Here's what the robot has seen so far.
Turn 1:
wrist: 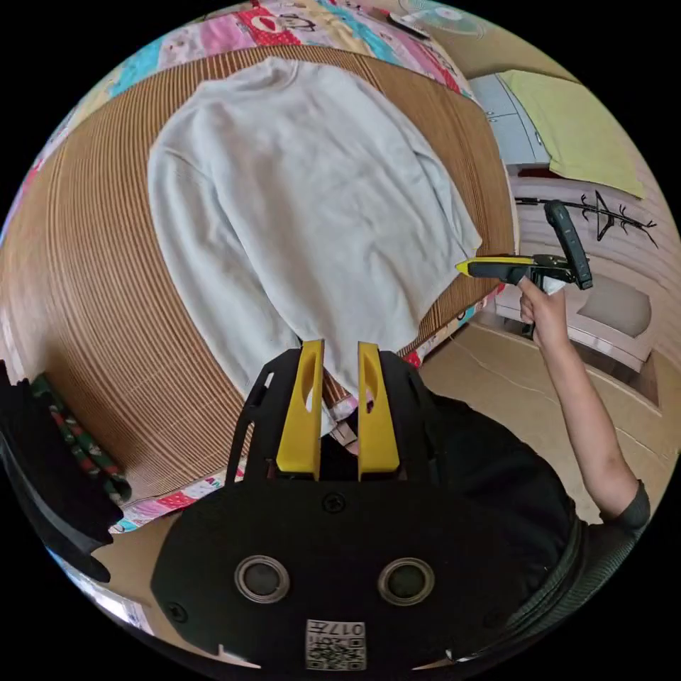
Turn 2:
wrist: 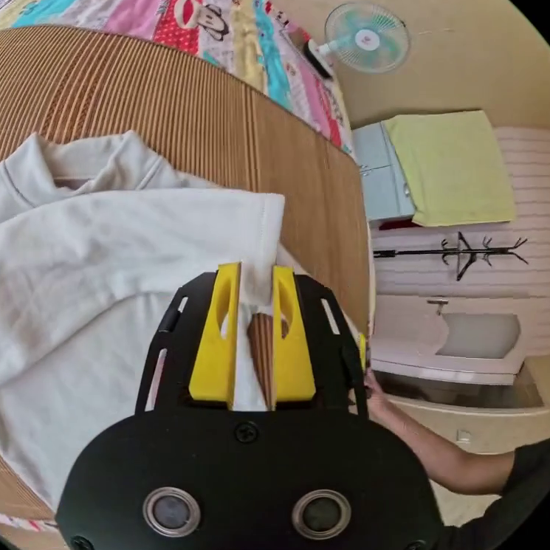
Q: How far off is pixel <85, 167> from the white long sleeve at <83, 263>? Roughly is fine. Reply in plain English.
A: Best guess: 11 cm.
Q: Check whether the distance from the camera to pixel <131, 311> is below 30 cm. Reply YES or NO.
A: YES.
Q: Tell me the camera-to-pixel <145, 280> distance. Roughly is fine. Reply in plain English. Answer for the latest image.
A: Estimated at 19 cm.
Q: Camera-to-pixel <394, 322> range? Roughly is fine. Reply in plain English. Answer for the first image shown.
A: Roughly 28 cm from the viewpoint.
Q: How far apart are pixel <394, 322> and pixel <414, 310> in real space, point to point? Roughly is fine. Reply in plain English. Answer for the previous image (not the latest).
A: approx 4 cm
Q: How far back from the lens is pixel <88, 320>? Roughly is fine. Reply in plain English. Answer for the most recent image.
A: Roughly 15 cm from the viewpoint.
